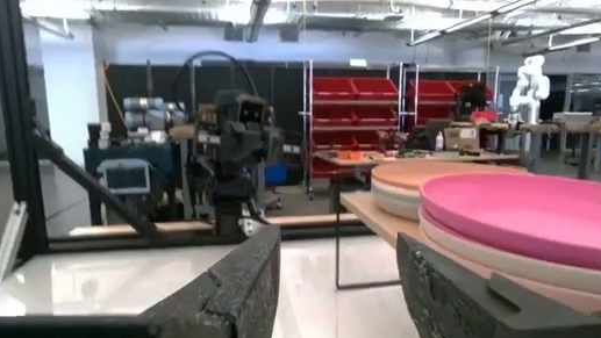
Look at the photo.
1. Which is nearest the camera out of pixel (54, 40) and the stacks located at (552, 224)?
the stacks located at (552, 224)
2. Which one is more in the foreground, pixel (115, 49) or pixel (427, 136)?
pixel (427, 136)
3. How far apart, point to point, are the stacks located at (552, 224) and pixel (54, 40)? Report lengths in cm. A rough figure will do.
545 cm
